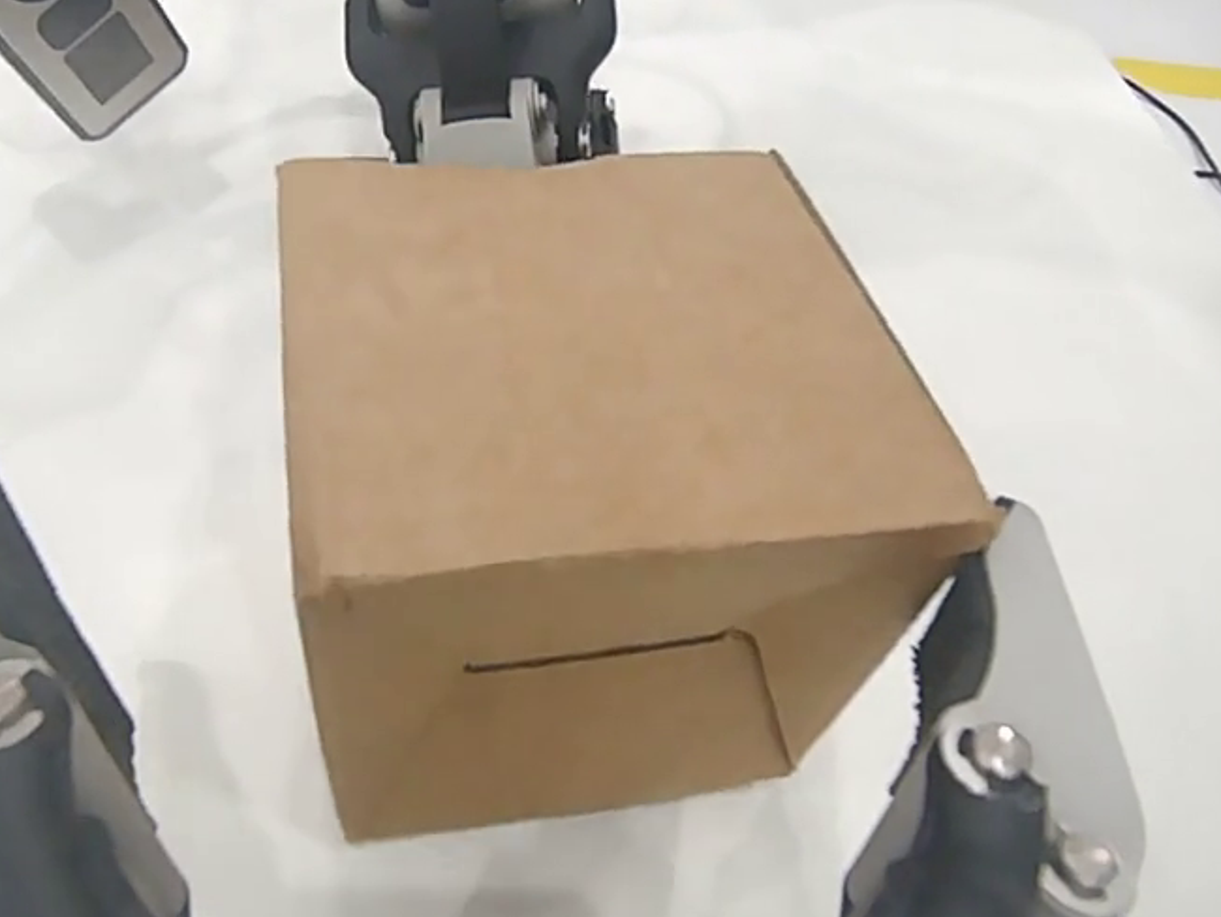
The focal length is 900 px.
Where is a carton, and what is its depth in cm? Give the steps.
Pixel: (571, 393)
Opposite edges: (289, 503), (974, 465)
Apparent span = √((974 − 289)² + (503 − 465)²) = 686 px
Real span ≈ 7.9 cm
Distance = focal length × real span ÷ apparent span = 900 × 7.9 ÷ 686 = 10.4 cm
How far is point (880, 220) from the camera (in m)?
0.273
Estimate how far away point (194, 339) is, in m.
0.220
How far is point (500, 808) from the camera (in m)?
0.145
